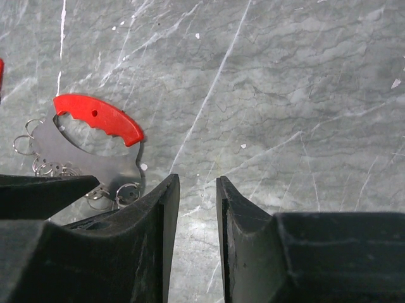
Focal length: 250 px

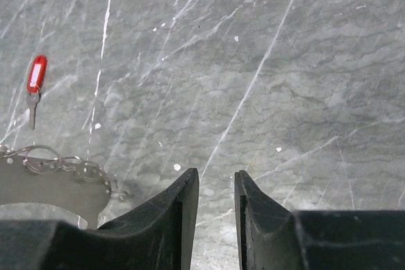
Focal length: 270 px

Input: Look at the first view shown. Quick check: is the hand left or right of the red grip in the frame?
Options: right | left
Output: right
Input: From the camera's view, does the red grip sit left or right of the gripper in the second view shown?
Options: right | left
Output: left
